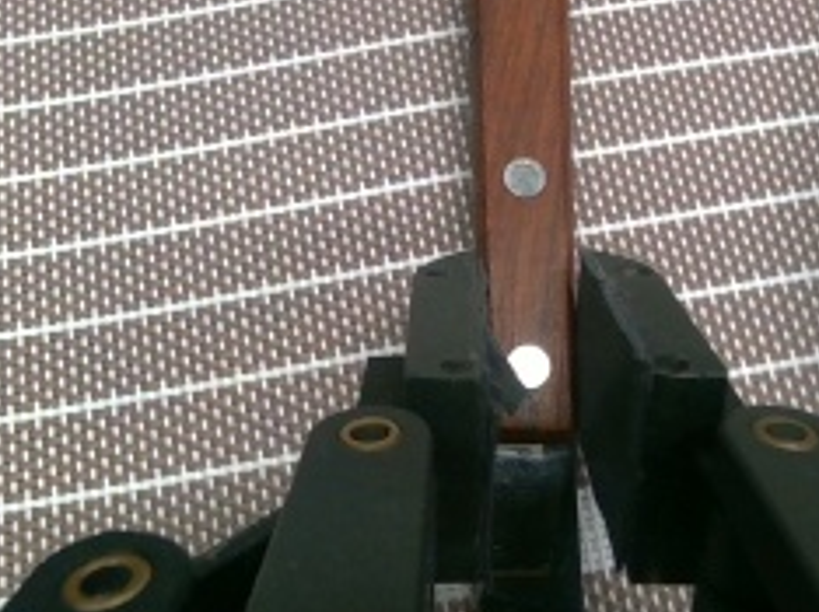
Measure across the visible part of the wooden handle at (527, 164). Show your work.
Actual span ≈ 1.1 cm
Endpoints: (479, 166), (570, 164)
Span in the image = √((570 − 479)² + (166 − 164)²) = 91 px
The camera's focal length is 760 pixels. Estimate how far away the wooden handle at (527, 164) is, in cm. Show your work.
Depth = focal length × actual span / span in the image = 760 × 1.1 / 91 = 9.2 cm
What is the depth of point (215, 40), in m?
0.128
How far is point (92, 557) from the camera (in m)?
0.061
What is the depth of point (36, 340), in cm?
11.4
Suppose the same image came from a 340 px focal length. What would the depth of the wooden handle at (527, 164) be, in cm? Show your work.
Depth = focal length × actual span / span in the image = 340 × 1.1 / 91 = 4.1 cm
